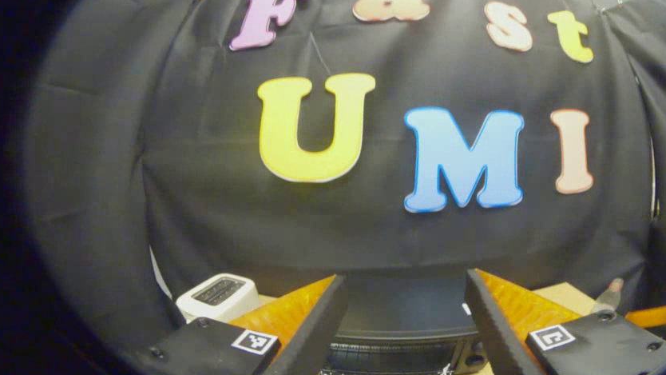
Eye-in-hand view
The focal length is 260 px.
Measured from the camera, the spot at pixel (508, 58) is 54.6 centimeters away.
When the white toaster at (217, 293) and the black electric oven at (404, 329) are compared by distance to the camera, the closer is the black electric oven.
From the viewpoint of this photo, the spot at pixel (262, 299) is 75.7 centimeters away.
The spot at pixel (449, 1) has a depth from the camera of 55.5 centimeters.
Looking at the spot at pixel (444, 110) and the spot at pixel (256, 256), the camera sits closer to the spot at pixel (444, 110).
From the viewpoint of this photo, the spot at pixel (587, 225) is 54.3 centimeters away.
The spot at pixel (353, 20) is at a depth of 63.5 centimeters.
